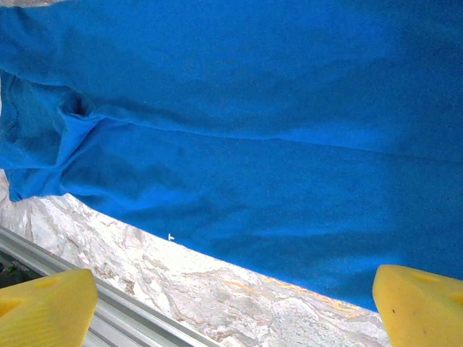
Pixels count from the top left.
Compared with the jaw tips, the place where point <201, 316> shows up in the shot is lower.
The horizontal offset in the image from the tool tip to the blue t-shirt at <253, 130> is 15mm to the right.
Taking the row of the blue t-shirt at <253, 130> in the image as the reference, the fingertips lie below it.
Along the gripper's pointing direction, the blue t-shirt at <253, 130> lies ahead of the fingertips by 132mm.
